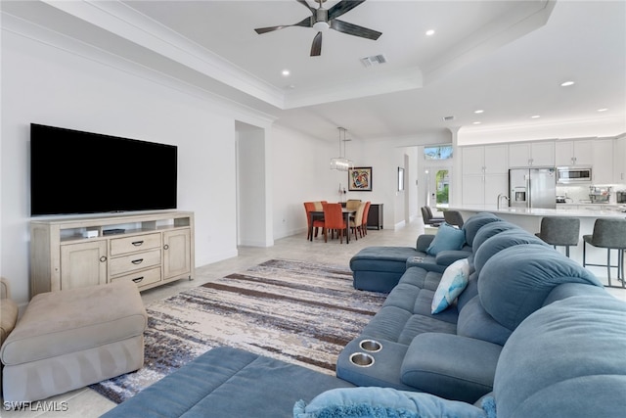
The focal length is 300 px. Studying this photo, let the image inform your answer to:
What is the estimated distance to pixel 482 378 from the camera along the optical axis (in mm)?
1028

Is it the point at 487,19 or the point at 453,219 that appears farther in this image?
the point at 453,219

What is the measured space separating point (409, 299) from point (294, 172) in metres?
6.45

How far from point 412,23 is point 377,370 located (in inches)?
142

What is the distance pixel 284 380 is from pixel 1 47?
3.83 meters

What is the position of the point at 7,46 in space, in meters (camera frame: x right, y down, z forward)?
(-2.85, -1.51, 2.80)

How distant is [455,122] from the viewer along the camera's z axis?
7051 millimetres

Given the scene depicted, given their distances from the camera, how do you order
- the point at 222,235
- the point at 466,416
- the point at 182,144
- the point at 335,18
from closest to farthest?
1. the point at 466,416
2. the point at 335,18
3. the point at 182,144
4. the point at 222,235

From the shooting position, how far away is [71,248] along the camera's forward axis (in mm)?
2816

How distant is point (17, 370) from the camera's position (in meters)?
1.65

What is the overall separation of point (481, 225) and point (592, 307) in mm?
2304

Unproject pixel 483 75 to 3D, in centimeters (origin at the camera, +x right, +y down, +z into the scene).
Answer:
(238, -186, 420)

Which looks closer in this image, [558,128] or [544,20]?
[544,20]

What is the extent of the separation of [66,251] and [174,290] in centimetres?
126

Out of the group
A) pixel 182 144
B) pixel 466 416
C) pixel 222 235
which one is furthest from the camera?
pixel 222 235

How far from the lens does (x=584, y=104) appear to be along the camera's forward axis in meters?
5.61

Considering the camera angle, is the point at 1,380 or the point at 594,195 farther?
the point at 594,195

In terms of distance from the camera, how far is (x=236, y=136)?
671 centimetres

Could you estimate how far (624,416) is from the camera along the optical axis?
0.43 meters

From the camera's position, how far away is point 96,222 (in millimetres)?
3029

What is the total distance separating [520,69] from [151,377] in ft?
17.2

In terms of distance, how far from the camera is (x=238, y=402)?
1097mm

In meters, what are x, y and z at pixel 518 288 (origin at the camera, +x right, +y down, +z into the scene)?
(0.80, 0.31, 1.18)
